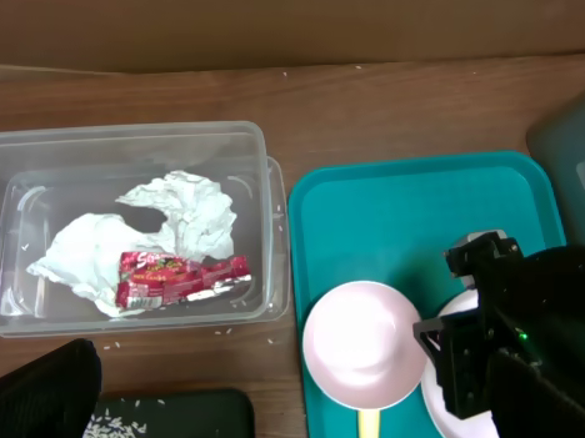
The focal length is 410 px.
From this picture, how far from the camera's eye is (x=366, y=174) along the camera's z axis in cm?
47.6

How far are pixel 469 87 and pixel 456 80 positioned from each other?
0.061 ft

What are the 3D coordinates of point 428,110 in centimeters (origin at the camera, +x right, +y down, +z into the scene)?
(17.0, -13.6, 50.5)

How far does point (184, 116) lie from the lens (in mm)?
505

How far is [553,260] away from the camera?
0.218 metres

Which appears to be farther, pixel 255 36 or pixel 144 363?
pixel 255 36

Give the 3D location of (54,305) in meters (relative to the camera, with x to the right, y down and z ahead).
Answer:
(-0.261, 0.095, 0.444)

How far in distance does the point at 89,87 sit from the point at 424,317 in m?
0.493

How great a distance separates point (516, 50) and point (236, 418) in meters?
0.555

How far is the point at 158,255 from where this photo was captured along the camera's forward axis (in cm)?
42.7

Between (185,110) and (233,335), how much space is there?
27.9 centimetres

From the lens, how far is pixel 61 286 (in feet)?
1.472

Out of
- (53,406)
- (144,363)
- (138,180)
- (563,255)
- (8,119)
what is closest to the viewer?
(53,406)

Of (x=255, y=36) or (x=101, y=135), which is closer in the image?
(x=101, y=135)

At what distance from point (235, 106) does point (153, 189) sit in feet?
0.478

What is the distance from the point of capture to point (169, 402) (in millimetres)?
420

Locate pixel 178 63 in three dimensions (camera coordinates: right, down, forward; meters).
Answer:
(-0.144, -0.196, 0.509)

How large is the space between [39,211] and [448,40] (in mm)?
526

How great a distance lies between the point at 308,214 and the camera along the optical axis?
0.469 metres

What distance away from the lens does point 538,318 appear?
7.72 inches

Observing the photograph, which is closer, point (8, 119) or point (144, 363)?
point (144, 363)

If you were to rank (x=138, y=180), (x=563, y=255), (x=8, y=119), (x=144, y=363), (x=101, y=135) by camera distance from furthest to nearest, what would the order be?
(x=8, y=119) → (x=138, y=180) → (x=144, y=363) → (x=101, y=135) → (x=563, y=255)

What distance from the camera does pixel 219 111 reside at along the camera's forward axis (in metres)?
0.506
